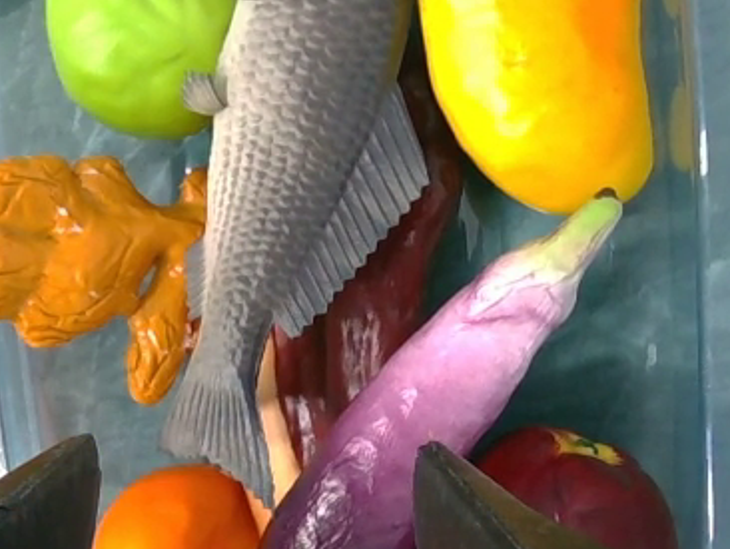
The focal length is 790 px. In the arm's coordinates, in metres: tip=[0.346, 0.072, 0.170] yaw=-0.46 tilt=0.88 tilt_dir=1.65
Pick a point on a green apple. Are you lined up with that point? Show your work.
Green apple: at (140, 2)
Going straight down, the gripper lands at: (432, 383)
Gap right in the picture ≈ -0.097 m
Gap up in the picture ≈ 0.116 m
Picture right, in the arm's axes = (cos(yaw), sin(yaw)) = (cos(-0.46), sin(-0.46)) = (0.896, -0.444)
Picture up, in the arm's axes = (-sin(yaw), cos(yaw)) = (0.444, 0.896)
Move = gap right · picture right + gap up · picture up = -0.097 · (0.896, -0.444) + 0.116 · (0.444, 0.896) = (-0.035, 0.147) m
New position = tip + move = (0.346, 0.072) + (-0.035, 0.147) = (0.311, 0.219) m
Length of the move = √((-0.035)² + 0.147²) = 0.151 m
Lined up (within 0.02 m)? 0.151 ≥ 0.02, so no
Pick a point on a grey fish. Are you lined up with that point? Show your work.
Grey fish: at (318, 168)
Going straight down, the gripper lands at: (432, 383)
Gap right in the picture ≈ -0.038 m
Gap up in the picture ≈ 0.063 m
Picture right, in the arm's axes = (cos(yaw), sin(yaw)) = (cos(-0.46), sin(-0.46)) = (0.896, -0.444)
Picture up, in the arm's axes = (-sin(yaw), cos(yaw)) = (0.444, 0.896)
Move = gap right · picture right + gap up · picture up = -0.038 · (0.896, -0.444) + 0.063 · (0.444, 0.896) = (-0.006, 0.073) m
New position = tip + move = (0.346, 0.072) + (-0.006, 0.073) = (0.340, 0.145) m
Length of the move = √((-0.006)² + 0.073²) = 0.073 m
Lined up (within 0.02 m)? 0.073 ≥ 0.02, so no
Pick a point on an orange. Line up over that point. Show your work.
Orange: at (176, 542)
Going straight down, the gripper lands at: (432, 383)
Gap right in the picture ≈ -0.096 m
Gap up in the picture ≈ -0.068 m
Picture right, in the arm's axes = (cos(yaw), sin(yaw)) = (cos(-0.46), sin(-0.46)) = (0.896, -0.444)
Picture up, in the arm's axes = (-sin(yaw), cos(yaw)) = (0.444, 0.896)
Move = gap right · picture right + gap up · picture up = -0.096 · (0.896, -0.444) + (-0.068) · (0.444, 0.896) = (-0.116, -0.018) m
New position = tip + move = (0.346, 0.072) + (-0.116, -0.018) = (0.230, 0.054) m
Length of the move = √((-0.116)² + (-0.018)²) = 0.117 m
Lined up before moving (within 0.02 m)? 0.117 ≥ 0.02, so no
